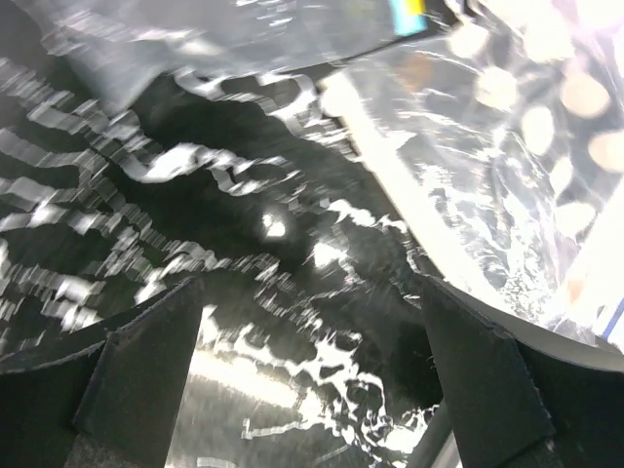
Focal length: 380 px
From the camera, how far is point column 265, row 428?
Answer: 243 millimetres
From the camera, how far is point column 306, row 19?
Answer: 210 millimetres
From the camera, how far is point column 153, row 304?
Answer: 114 millimetres
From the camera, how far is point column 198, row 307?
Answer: 145 millimetres
